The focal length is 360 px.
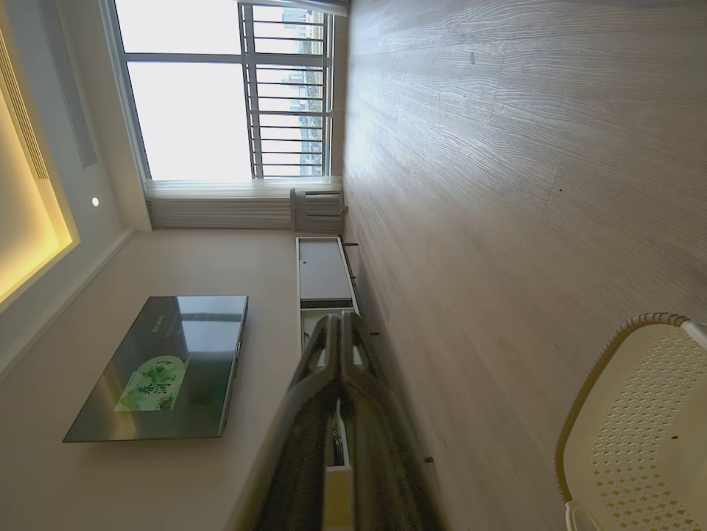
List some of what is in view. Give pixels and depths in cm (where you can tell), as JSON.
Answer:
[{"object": "basket", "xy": [677, 412], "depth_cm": 41.3}, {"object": "window", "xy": [220, 89]}, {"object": "low TV cabinet", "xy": [324, 273], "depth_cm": 238.4}, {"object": "television", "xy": [169, 362], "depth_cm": 210.4}]

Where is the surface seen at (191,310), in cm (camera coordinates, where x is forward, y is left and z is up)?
(253.3, 115.1, -31.9)

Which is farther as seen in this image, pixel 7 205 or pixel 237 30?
pixel 237 30

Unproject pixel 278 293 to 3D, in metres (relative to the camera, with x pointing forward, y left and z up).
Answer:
(2.832, 0.591, -0.225)

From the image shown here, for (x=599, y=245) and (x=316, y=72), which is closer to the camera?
(x=599, y=245)

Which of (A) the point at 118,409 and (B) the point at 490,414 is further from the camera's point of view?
(A) the point at 118,409

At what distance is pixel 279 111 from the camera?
148.69 inches

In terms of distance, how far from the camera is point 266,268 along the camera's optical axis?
3.143 meters

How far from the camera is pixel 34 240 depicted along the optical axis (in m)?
2.833

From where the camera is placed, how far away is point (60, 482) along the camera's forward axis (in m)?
1.583

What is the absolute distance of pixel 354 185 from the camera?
308.1cm

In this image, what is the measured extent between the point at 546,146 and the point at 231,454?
70.95 inches

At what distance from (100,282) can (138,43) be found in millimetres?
2475

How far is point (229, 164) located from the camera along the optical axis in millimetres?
4078

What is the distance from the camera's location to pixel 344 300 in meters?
2.148

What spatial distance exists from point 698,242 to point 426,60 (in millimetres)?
1159

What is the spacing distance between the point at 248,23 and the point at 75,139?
198.9 cm

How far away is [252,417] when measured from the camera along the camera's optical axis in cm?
189.9
